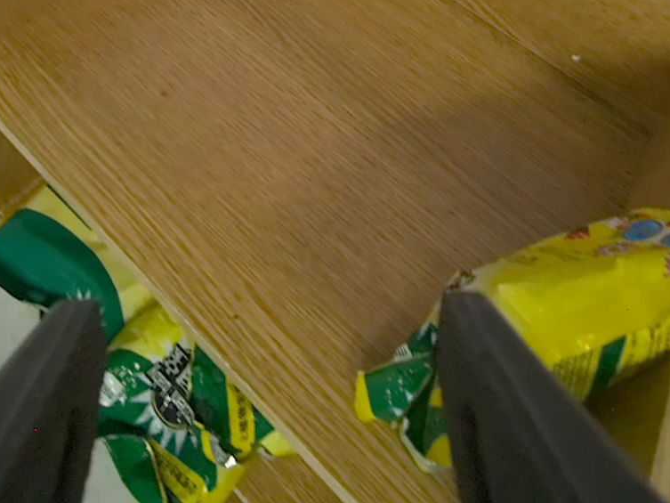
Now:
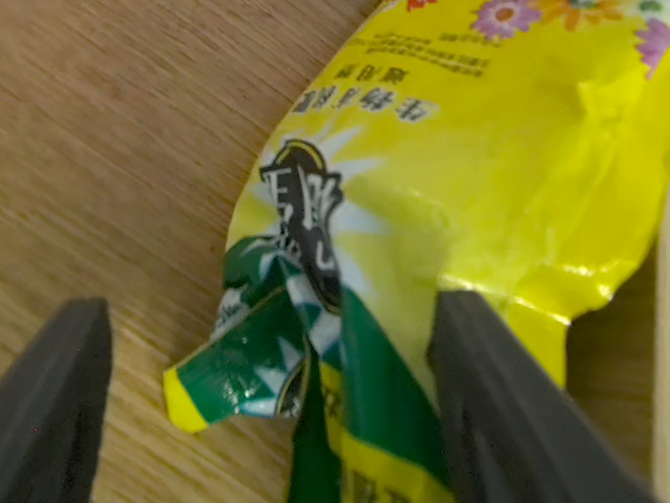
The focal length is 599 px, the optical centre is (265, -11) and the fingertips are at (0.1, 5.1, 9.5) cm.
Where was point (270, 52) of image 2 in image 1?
[453, 238]
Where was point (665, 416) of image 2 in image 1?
[666, 444]
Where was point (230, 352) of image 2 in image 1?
[397, 375]
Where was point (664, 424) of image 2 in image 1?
[664, 448]
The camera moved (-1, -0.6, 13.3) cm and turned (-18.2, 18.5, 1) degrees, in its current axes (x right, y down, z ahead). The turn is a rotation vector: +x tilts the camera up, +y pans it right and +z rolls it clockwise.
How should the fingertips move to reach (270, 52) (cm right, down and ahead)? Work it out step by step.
Match in image 1: (453, 238)
Lens distortion: small, but non-square pixels can throw off triangulation
Estimated depth: about 18.6 cm
Right of the camera: about 0.2 cm
Down from the camera: about 1.8 cm
From the fingertips = (right, down, depth) - fingertips = (0.2, 1.8, 18.6) - (0.1, 5.1, 9.5) = (0.1, -3.3, 9.1) cm
Between the fingers? no
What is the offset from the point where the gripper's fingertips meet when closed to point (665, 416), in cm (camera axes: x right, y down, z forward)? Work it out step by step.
Match in image 1: (666, 444)
Lens distortion: small
Without the rotation = (666, 444) rotated by (18.2, -18.5, -1) degrees = (397, 155)
Disparity in x = 397 - 665 = -268 px
Pixels from centre = 397 - 265 = 132 px
Depth = (focal length * move right - pixels from centre * move ahead) / disparity = (599 * (-1) - 132 * 13.3) / (-268) = (-599 - 1755.6) / (-268) = -2354.6 / (-268) = 8.8 cm
Right of the camera: about 5.9 cm
Down from the camera: about 5.9 cm
From the fingertips = (right, down, depth) - fingertips = (5.9, 5.9, 8.8) - (0.1, 5.1, 9.5) = (5.8, 0.8, -0.7) cm
Between the fingers? no
